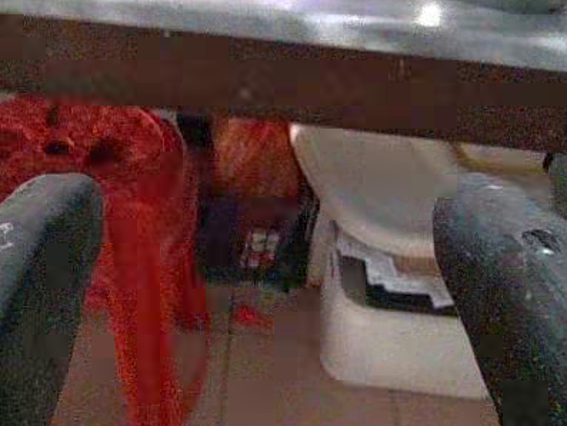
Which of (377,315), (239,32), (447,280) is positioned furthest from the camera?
(377,315)

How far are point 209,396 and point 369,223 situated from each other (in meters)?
0.384

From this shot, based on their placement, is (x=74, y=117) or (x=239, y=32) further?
(x=74, y=117)

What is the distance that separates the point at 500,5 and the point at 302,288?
81.3 cm

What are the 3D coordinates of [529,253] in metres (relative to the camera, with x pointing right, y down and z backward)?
(0.031, 0.005, -0.076)

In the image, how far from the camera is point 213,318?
1075 millimetres

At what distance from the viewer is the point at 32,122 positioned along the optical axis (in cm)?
64.1

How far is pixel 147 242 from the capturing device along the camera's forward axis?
0.585 m

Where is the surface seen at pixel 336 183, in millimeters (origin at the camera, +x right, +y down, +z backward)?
(82, -45, -916)

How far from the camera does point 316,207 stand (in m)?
0.985

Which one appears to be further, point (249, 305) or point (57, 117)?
point (249, 305)

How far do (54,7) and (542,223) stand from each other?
0.326 m

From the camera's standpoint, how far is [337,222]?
0.894 metres

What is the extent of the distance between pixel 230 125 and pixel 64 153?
36.3cm

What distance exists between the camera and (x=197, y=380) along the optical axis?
3.156 feet

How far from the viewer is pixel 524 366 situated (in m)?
0.075

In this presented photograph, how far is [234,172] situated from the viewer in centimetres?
98.5

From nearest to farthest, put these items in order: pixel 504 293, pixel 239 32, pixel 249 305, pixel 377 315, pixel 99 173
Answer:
pixel 504 293 < pixel 239 32 < pixel 99 173 < pixel 377 315 < pixel 249 305

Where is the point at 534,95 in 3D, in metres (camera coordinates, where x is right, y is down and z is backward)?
(0.159, -0.075, -0.376)

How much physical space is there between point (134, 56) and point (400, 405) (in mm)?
818

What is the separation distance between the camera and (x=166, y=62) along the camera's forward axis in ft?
1.172

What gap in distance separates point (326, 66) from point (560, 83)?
14.6 centimetres

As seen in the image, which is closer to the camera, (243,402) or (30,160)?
(30,160)
